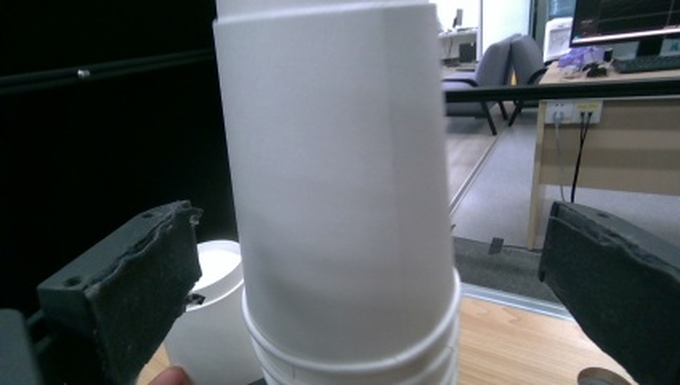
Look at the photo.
[request] Range to point (21, 64), in cm? Answer in JSON.
[reply] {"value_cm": 81.7}
[request] Which would the camera see as farther away: point (584, 292) or point (560, 326)? Answer in JSON.
[reply] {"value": "point (560, 326)"}
[request] Checking: how far is point (528, 45) from my camera right now, in cm? Answer in JSON.
[reply] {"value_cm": 293.4}
[request] Point (623, 93) is less than 70 cm from camera, true? Answer in JSON.
[reply] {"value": false}
[request] Is the distance from the camera to point (36, 18) smaller than the distance from the camera to point (174, 218)? Answer in JSON.
[reply] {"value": false}
